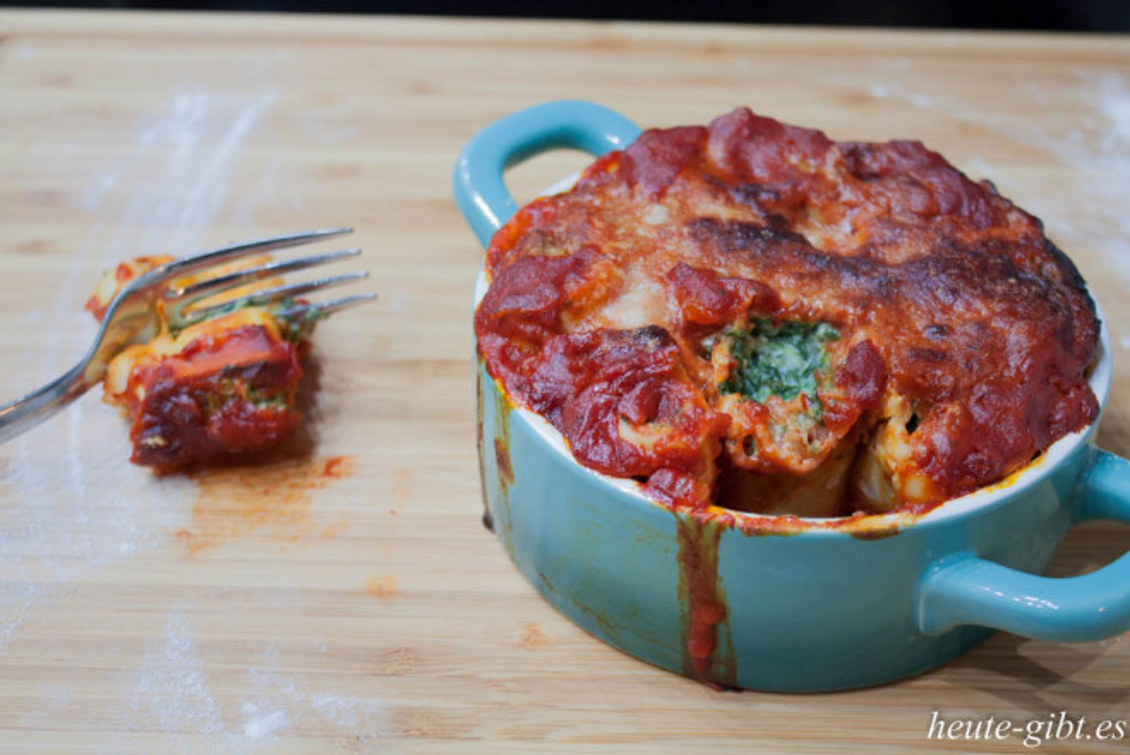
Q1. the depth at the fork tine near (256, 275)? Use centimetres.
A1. 48.1 centimetres.

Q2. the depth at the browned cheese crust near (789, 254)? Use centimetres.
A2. 42.1 centimetres.

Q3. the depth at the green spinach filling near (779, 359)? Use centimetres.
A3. 40.7 centimetres.

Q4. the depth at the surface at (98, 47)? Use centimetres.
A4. 62.9 centimetres.

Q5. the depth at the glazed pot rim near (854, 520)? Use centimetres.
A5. 38.4 centimetres.

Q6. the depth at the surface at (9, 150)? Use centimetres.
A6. 58.0 centimetres.

